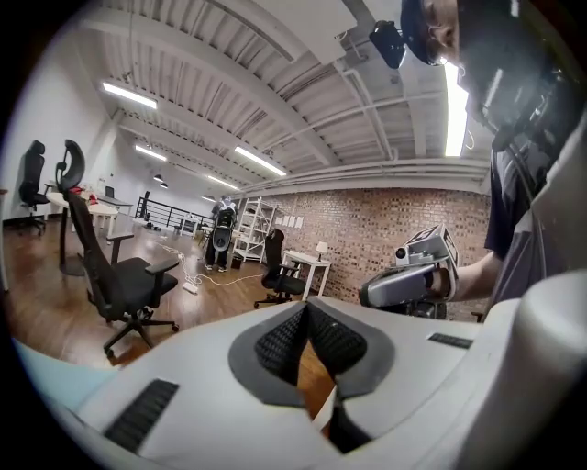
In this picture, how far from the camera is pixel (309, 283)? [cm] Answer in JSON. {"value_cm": 222}
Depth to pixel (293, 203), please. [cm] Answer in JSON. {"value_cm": 381}
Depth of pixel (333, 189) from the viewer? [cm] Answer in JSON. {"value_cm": 303}
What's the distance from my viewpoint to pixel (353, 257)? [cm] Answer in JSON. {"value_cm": 238}
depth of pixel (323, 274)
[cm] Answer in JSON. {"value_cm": 266}
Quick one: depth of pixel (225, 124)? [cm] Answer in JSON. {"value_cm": 224}
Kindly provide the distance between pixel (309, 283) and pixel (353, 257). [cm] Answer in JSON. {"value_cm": 91}
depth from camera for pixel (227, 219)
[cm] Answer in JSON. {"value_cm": 236}
